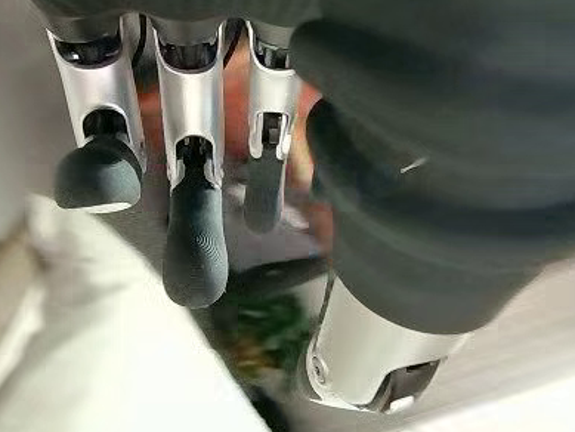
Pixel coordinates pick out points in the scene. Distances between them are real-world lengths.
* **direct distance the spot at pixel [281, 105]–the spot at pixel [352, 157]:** 0.060 metres
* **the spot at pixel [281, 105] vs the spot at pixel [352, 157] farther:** The spot at pixel [281, 105]
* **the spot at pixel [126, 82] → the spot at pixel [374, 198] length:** 0.075 metres
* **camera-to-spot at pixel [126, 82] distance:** 0.123 metres
